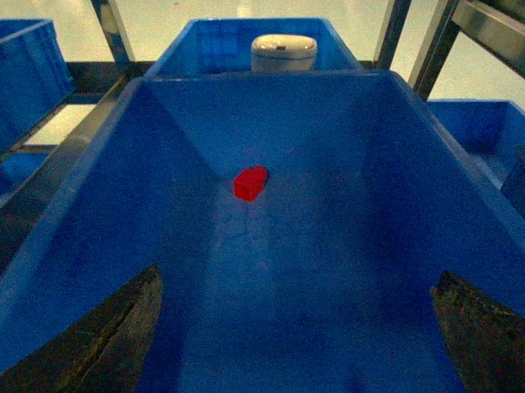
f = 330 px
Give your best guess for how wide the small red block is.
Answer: 4.3 centimetres
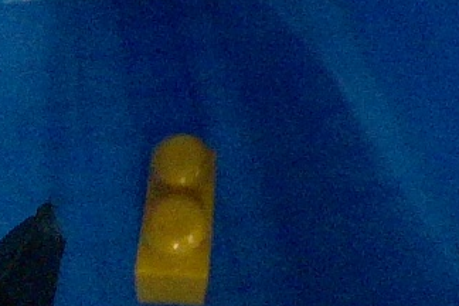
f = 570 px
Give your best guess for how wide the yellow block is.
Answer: 2.8 centimetres
